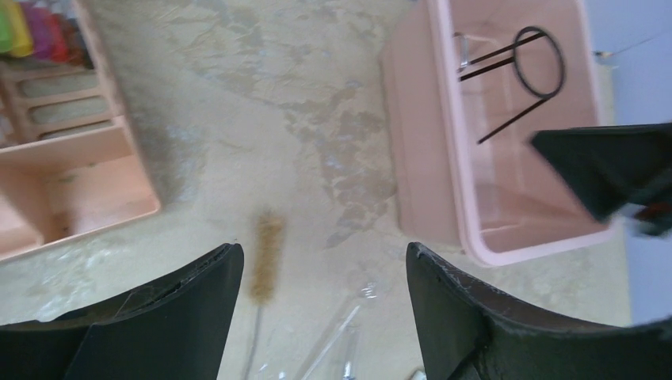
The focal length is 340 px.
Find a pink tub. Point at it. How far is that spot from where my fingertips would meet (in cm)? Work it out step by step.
Where the fingertips would meet: at (323, 250), depth ≈ 14.8 cm
Pink tub: at (486, 199), depth ≈ 48.0 cm
Ahead = object depth - fingertip depth = 48.0 - 14.8 = 33.2 cm
Right of the fingertips ≈ 21.3 cm
Down from the fingertips ≈ -1.6 cm
Straight-line distance = √(ahead² + right² + down²) = √(33.2² + 21.3² + (-1.6)²) = 39.5 cm
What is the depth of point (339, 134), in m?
0.40
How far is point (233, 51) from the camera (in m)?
0.36
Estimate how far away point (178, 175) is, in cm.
33.1
